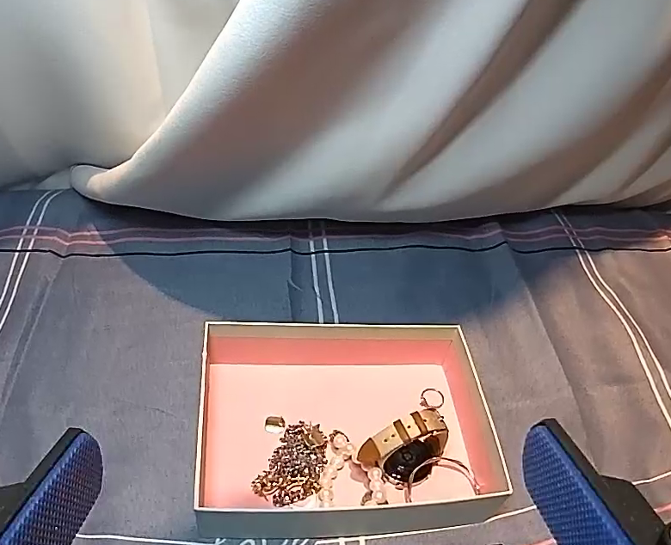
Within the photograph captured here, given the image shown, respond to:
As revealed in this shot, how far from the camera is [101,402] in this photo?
0.372m

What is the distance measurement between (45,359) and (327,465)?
25.1 cm

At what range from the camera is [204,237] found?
526 mm

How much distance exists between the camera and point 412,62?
34.1 centimetres

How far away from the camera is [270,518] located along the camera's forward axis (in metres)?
0.290

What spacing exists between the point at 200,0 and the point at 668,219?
0.664 meters

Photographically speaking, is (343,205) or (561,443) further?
(343,205)

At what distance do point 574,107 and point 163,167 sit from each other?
0.344 meters

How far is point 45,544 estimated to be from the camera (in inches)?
3.22

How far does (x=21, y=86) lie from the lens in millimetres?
401

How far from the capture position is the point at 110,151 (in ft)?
1.683

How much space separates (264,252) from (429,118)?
22.3cm

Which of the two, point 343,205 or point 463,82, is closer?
point 463,82

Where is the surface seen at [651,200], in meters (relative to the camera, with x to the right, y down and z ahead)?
(0.440, -0.100, 0.636)

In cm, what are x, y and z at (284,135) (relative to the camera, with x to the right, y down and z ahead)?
(-3.7, -10.1, 38.0)

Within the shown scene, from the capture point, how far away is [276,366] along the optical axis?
42.4 centimetres

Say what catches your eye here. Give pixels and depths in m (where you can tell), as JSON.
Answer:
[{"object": "pearl string", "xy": [345, 472]}, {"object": "gold chain necklace", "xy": [289, 462]}, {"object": "tan strap", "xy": [395, 435], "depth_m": 0.334}, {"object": "small ring", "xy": [432, 397]}]
